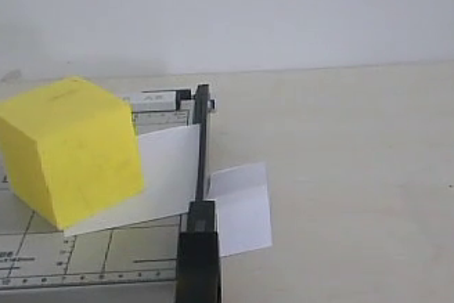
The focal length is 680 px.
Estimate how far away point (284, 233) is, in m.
0.452
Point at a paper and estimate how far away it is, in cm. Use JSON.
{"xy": [170, 151], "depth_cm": 47.0}
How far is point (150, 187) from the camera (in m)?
0.436
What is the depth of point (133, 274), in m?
0.365
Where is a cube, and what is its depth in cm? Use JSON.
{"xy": [65, 132], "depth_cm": 37.5}
